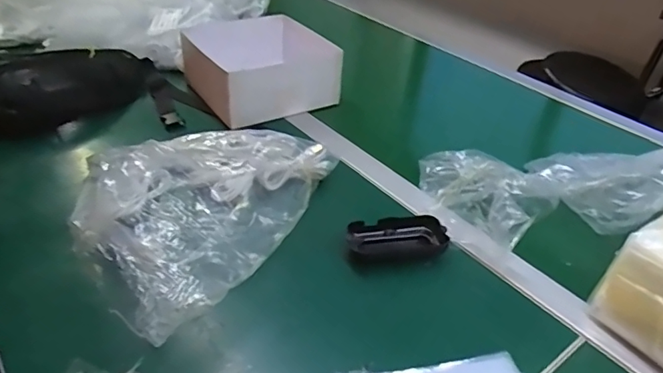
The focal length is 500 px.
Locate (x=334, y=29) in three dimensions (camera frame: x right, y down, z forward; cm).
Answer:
(1.0, -57.9, 183.8)

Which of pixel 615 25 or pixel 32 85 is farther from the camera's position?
pixel 615 25

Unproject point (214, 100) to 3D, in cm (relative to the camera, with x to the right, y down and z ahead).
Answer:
(-18.7, -13.8, 80.0)

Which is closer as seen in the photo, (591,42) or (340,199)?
(340,199)

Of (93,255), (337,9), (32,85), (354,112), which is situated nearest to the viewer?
(93,255)

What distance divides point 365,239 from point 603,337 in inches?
10.11

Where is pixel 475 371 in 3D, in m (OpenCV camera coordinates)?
(0.129, 0.166, 0.452)

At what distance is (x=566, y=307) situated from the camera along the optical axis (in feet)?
1.736

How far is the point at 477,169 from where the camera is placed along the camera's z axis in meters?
0.602

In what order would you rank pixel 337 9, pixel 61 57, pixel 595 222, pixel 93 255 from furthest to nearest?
pixel 337 9 → pixel 61 57 → pixel 595 222 → pixel 93 255

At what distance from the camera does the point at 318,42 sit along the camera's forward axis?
761mm

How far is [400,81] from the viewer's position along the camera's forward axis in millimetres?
2377

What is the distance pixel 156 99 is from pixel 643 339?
2.398 feet

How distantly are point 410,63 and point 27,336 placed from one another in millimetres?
2152

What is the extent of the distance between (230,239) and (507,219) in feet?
0.981

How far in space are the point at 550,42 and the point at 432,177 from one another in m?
2.153

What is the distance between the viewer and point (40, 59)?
2.673ft

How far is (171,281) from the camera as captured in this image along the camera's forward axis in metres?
0.438

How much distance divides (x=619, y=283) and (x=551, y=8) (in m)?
2.265

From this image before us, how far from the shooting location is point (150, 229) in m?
0.444

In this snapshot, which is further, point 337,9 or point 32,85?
point 337,9

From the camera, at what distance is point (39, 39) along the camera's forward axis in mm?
986

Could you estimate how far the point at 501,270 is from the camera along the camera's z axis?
55.7 centimetres
